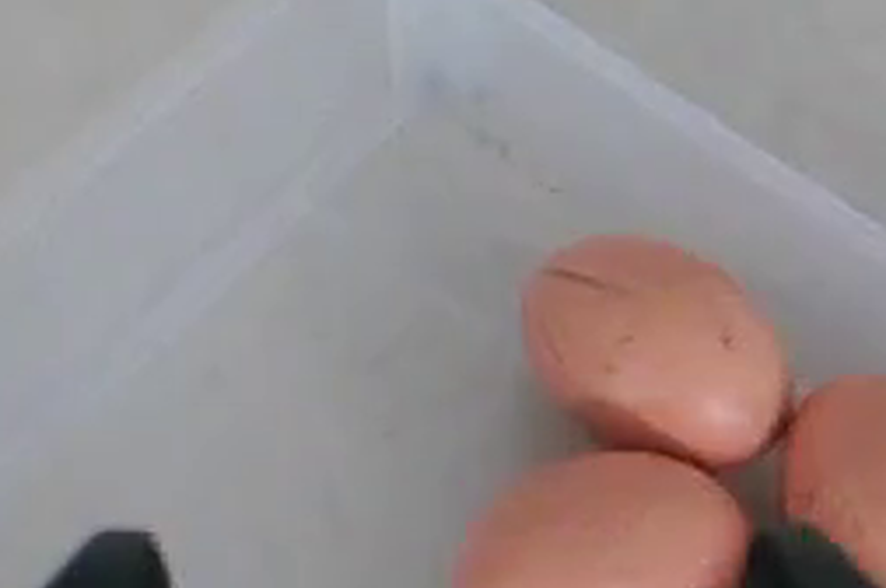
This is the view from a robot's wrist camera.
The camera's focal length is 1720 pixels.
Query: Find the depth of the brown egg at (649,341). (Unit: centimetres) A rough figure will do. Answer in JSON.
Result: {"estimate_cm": 34}
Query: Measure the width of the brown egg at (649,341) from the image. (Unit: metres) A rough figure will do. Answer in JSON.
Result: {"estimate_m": 0.05}
